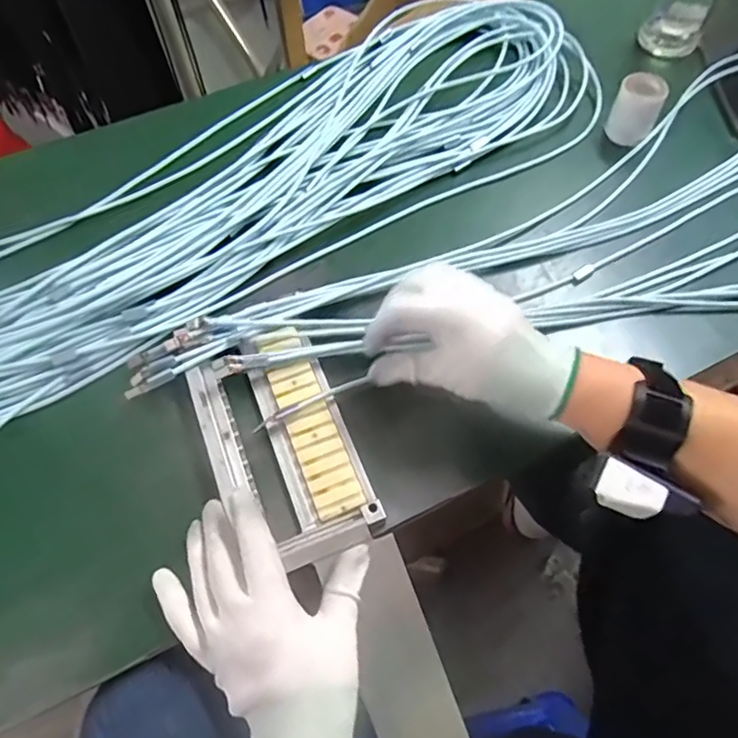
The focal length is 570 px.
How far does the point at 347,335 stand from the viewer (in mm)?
460

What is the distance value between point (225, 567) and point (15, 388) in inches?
9.07

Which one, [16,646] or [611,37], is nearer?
[16,646]

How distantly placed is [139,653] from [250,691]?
0.09 meters

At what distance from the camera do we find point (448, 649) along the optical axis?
0.96 metres

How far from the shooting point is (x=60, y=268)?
504 mm

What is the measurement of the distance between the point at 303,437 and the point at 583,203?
0.34 meters

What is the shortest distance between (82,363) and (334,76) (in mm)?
395

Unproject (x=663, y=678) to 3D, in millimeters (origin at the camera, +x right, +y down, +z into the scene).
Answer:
(226, 238, 429)

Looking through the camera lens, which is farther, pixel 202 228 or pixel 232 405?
pixel 202 228

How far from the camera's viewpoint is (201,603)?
35.3 cm

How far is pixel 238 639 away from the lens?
1.082 ft

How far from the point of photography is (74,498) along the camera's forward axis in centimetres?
38.3

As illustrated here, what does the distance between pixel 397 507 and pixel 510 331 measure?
145 millimetres

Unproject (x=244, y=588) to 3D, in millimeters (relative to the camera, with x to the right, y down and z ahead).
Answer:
(-74, 131, 340)

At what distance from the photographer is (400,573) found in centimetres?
37.9

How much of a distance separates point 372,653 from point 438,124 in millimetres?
484

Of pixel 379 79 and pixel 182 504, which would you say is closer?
pixel 182 504

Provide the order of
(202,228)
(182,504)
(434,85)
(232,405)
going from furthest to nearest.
(434,85) > (202,228) > (232,405) > (182,504)

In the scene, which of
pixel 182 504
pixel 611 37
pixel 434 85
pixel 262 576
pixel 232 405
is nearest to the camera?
pixel 262 576

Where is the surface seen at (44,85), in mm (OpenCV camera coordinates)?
(-697, -610, 1256)

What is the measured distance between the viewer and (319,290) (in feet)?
1.58

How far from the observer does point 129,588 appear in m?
0.37
